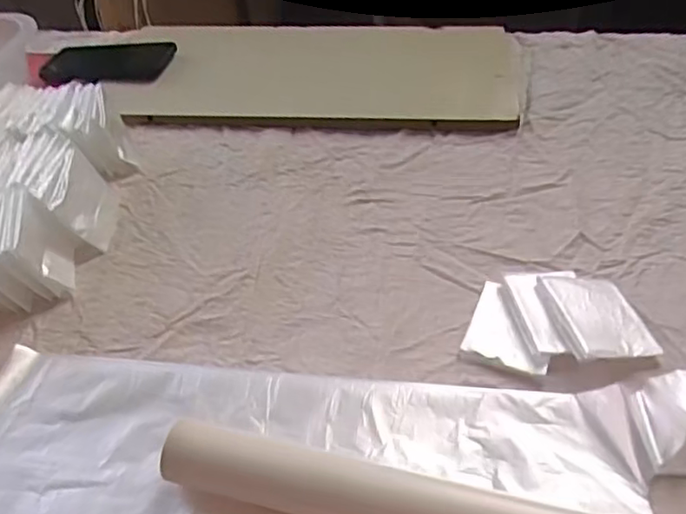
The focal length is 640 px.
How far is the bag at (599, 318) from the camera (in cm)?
48.0
